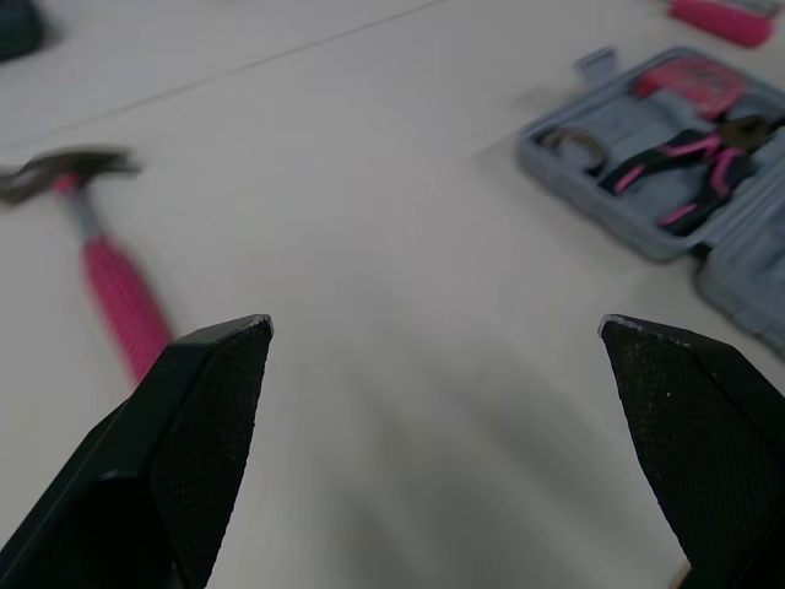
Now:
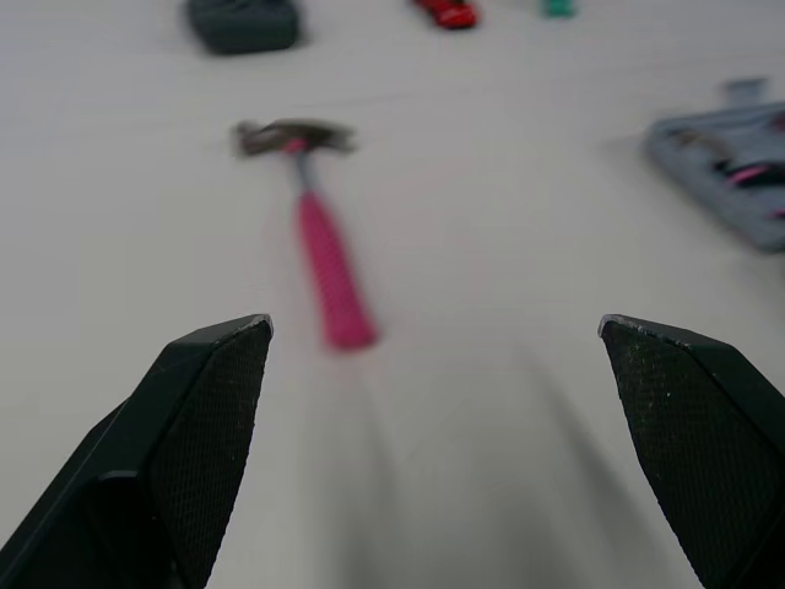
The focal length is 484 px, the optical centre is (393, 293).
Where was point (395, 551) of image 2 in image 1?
out of view
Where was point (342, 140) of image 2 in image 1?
[121, 162]
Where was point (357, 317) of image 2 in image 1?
hidden
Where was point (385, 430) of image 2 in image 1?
hidden
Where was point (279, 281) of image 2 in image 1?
[80, 353]
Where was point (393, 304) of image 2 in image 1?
hidden
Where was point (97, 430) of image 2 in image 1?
on the gripper
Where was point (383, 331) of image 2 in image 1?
hidden
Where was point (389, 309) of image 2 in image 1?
hidden
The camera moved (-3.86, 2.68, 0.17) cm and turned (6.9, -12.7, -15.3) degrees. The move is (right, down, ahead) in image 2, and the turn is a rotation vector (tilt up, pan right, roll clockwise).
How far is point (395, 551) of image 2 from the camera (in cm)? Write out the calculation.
Match in image 1: out of view, so can't triangulate
Depth by eye ~ 15.2 cm
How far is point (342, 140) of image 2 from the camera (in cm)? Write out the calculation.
Match in image 1: (121, 162)
Lens distortion: small
Without the rotation = (121, 162) rotated by (-6.9, 12.7, 15.3) degrees = (284, 185)
Disparity in x = 284 - 342 = -58 px
Pixels from centre = 284 - 393 = -109 px
Depth = (focal length * move right - pixels from centre * move ahead) / disparity = (484 * (-3.86) - (-109) * 0.17) / (-58) = (-1868.24 - (-18.53)) / (-58) = -1849.71 / (-58) = 31.9 cm
